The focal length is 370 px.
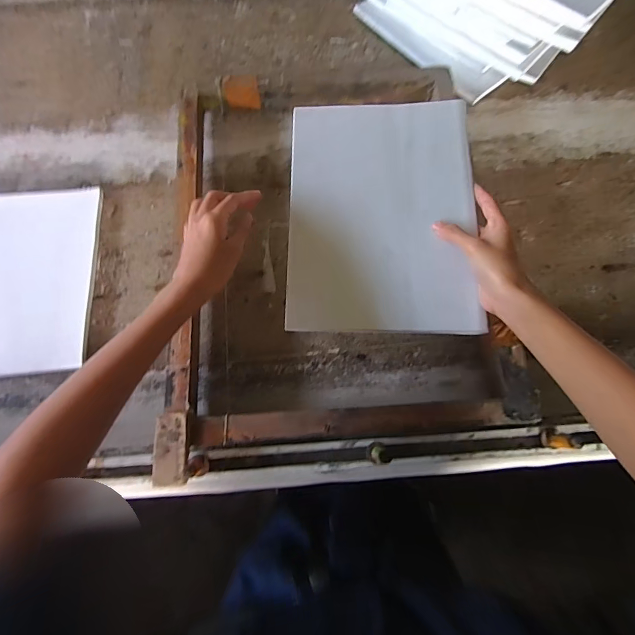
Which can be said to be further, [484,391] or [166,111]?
[166,111]

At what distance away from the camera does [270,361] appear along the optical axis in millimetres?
467

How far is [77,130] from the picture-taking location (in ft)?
1.758

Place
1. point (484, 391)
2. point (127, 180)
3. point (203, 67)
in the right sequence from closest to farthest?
1. point (484, 391)
2. point (127, 180)
3. point (203, 67)

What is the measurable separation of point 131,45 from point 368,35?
1.346 ft

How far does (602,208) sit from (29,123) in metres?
0.874

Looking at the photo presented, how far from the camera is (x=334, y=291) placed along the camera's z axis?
41.0 cm

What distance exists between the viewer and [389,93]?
1.761 ft

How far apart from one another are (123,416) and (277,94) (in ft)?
1.589

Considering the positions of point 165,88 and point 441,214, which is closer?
point 441,214

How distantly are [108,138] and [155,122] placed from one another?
77 mm

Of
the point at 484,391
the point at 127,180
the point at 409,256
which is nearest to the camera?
the point at 409,256

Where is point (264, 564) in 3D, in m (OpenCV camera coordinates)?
(-0.066, 0.292, 0.468)

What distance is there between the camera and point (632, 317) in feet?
1.635

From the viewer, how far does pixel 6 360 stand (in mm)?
443

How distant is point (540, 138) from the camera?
573 millimetres

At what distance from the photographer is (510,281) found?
35.1 cm

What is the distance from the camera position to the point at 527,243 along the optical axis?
521mm

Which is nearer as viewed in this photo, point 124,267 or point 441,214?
point 441,214

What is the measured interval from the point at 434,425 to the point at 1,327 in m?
0.530

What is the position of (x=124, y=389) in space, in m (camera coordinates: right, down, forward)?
(-0.162, 0.059, 0.307)

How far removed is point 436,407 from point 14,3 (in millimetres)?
960

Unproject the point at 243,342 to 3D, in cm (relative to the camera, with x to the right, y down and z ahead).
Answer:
(-9.4, 3.0, 46.5)
